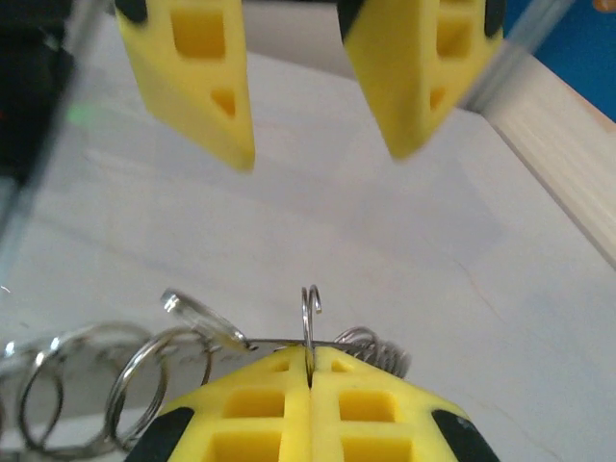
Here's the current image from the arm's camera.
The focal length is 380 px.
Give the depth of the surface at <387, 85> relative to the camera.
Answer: approx. 111 mm
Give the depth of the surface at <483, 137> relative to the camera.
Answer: approx. 705 mm
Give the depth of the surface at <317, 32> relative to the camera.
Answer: approx. 652 mm
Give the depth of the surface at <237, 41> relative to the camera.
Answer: approx. 82 mm
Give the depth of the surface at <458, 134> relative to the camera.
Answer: approx. 675 mm
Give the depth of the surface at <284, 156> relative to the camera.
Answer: approx. 441 mm
